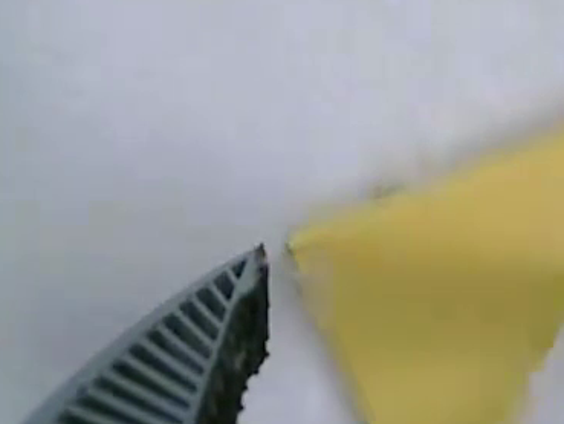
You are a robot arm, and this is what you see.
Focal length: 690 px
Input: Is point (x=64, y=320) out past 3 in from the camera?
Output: yes
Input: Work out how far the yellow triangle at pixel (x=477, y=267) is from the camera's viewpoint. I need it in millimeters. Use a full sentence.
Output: The z-distance from the camera to the yellow triangle at pixel (x=477, y=267) is 121 mm.
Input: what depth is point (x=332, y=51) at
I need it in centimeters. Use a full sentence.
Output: The z-distance from the camera to point (x=332, y=51) is 12 cm.
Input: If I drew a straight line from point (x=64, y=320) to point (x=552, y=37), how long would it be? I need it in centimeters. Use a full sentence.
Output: Between point (x=64, y=320) and point (x=552, y=37), the distance is 11 cm.
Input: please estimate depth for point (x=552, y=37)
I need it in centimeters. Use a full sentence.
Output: The range from the camera to point (x=552, y=37) is 11 cm.
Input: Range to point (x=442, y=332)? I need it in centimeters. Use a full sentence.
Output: Seen from the camera, point (x=442, y=332) lies at a depth of 13 cm.
